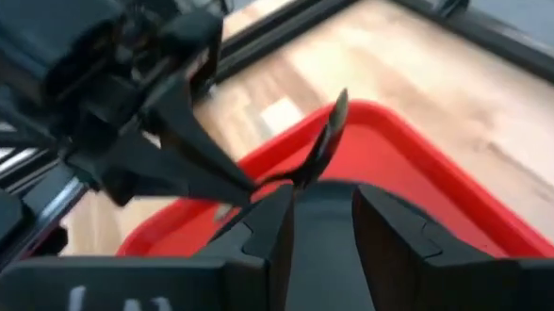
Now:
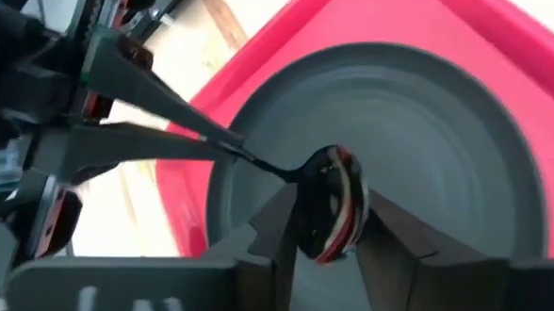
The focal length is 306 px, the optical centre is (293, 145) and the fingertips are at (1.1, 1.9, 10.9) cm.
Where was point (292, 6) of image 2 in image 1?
[288, 135]
